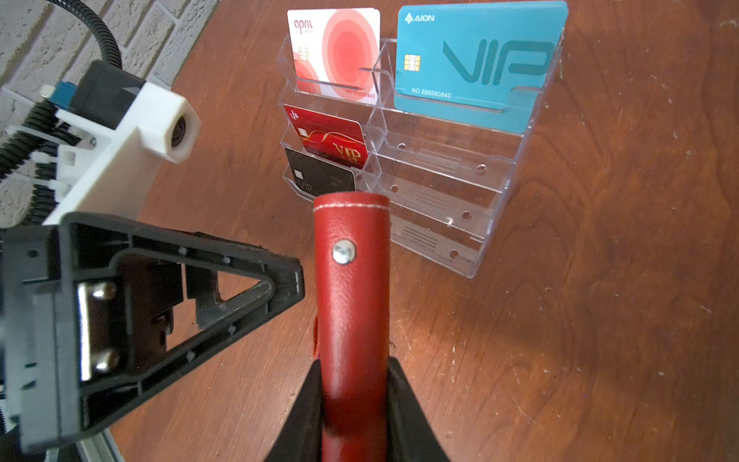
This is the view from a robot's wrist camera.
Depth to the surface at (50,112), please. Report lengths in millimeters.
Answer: Its depth is about 126mm.
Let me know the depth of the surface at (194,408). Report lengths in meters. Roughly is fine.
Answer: 0.27m.
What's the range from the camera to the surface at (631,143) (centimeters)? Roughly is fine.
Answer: Somewhere near 18cm.
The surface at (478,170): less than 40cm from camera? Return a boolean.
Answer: True
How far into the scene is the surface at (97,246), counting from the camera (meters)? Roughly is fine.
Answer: I'd estimate 0.09m.
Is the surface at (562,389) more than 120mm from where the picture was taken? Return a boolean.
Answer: True
